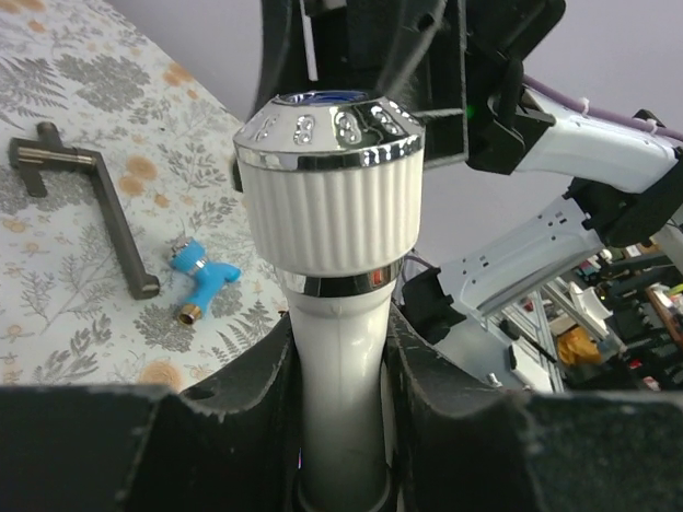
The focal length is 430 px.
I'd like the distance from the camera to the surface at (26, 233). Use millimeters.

414

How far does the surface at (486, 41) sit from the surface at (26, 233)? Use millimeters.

436

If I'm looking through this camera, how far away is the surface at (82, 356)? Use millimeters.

384

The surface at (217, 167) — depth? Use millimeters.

660

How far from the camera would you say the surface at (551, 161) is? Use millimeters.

369

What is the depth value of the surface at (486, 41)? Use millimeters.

267

